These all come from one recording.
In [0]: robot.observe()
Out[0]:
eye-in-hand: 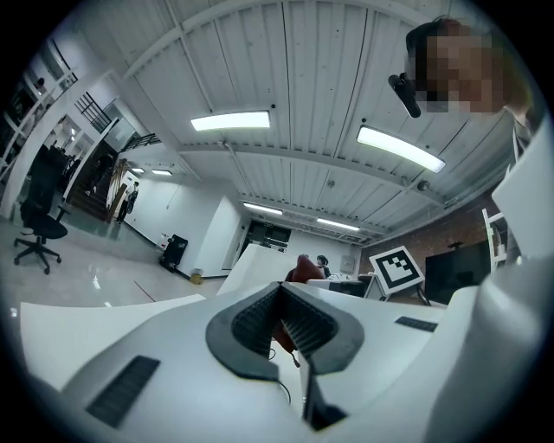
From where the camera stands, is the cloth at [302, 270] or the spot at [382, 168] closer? cloth at [302, 270]
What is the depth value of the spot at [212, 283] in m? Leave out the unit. 3.21
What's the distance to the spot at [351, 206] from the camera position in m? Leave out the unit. 3.02
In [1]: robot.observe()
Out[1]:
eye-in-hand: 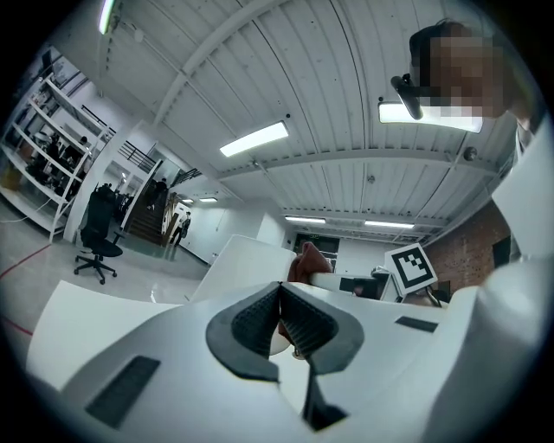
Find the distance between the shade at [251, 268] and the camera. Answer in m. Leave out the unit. 0.19
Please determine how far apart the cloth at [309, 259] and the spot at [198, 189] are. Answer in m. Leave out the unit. 5.41
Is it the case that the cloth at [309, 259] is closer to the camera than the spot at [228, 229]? yep
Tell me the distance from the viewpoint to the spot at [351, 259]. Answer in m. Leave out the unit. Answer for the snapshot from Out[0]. 4.39
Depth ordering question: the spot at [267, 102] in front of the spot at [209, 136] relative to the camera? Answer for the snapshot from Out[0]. yep
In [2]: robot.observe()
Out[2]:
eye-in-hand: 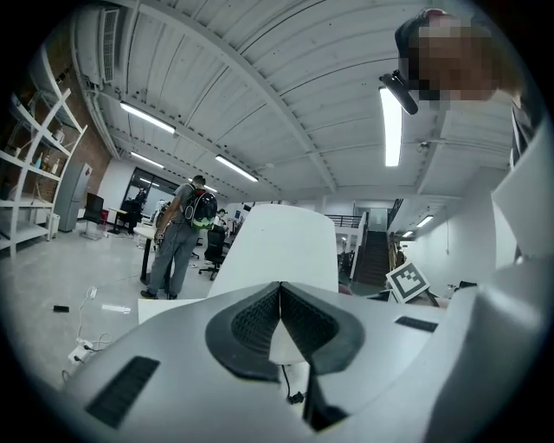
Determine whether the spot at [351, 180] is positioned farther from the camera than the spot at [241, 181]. nope
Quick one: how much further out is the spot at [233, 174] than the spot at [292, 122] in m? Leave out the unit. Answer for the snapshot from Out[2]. 2.37
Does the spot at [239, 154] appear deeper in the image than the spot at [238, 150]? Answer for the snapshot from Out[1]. yep
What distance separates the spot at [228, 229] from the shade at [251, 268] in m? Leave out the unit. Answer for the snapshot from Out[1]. 4.17
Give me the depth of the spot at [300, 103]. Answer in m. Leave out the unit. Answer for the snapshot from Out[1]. 1.32
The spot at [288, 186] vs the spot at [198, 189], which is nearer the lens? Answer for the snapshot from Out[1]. spot at [288, 186]
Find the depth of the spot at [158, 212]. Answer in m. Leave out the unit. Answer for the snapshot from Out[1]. 4.08
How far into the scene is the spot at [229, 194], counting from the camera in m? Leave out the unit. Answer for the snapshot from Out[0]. 3.67
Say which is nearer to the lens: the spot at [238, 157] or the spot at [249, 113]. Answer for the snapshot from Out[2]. spot at [249, 113]
